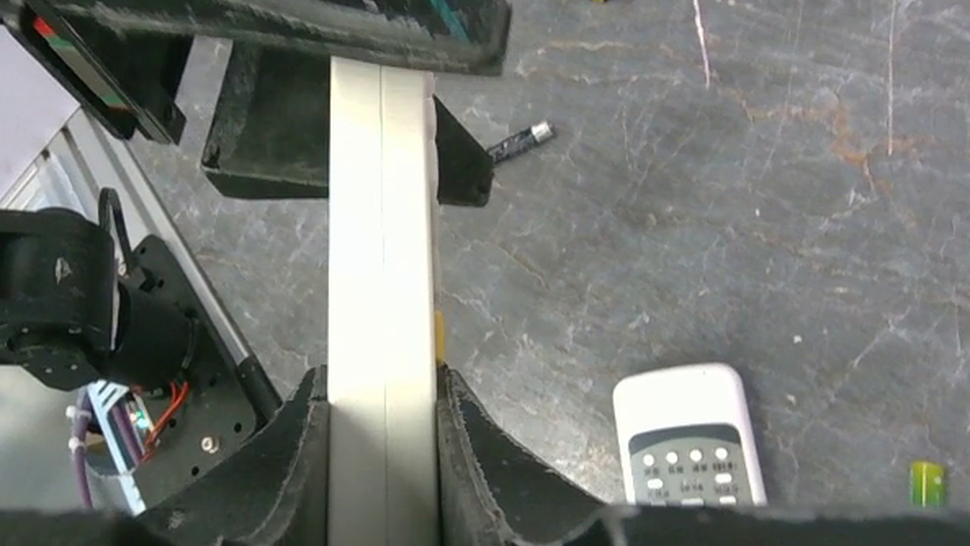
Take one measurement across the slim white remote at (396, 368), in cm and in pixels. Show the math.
True size ≈ 1.9 cm
Opposite edges: (327, 368), (435, 368)
Size in pixels = 435 − 327 = 108 px
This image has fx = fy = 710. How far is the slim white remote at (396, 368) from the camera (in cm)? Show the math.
Distance from the camera = focal length × true size / size in pixels = 710 × 1.9 / 108 = 12.5 cm
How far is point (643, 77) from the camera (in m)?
0.380
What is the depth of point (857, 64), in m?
0.326
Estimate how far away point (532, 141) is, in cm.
39.6
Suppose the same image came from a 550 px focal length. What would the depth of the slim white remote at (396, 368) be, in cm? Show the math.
Distance from the camera = focal length × true size / size in pixels = 550 × 1.9 / 108 = 9.7 cm
